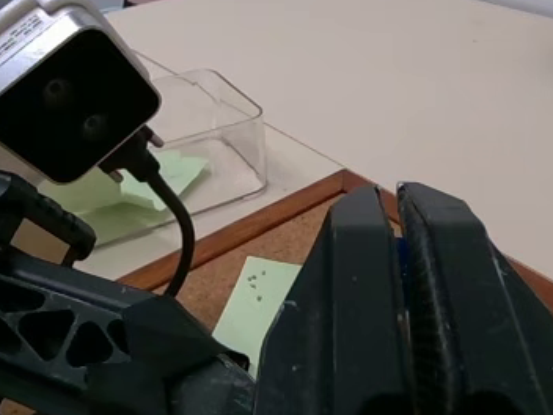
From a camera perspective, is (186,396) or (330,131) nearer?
(186,396)

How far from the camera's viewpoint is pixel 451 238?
76 mm

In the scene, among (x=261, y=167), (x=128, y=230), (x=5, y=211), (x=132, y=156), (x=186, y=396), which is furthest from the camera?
(x=261, y=167)

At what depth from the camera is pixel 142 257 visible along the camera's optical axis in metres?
0.353

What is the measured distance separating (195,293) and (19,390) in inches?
7.17

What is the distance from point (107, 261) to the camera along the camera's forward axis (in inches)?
13.76

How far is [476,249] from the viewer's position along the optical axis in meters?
0.075

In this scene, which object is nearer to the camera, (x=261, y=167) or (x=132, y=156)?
(x=132, y=156)

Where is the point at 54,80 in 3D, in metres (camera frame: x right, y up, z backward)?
(-0.055, 0.032, -0.156)

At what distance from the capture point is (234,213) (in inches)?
15.25

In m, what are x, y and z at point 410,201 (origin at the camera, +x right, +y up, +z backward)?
(0.020, 0.001, -0.091)

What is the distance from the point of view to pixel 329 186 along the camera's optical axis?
380 millimetres

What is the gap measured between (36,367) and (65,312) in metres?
0.011

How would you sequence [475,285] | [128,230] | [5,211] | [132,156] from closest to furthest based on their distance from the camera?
[475,285] < [5,211] < [132,156] < [128,230]

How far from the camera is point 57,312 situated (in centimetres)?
13.2

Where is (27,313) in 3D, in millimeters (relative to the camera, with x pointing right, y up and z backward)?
(-50, -21, -132)

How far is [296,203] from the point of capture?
36.6 cm

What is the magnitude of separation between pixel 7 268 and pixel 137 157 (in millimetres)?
71

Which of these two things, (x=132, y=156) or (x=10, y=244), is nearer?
(x=10, y=244)

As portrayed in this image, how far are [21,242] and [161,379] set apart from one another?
0.056 m

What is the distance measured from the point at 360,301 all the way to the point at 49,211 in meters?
0.121

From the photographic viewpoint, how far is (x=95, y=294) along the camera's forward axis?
132mm
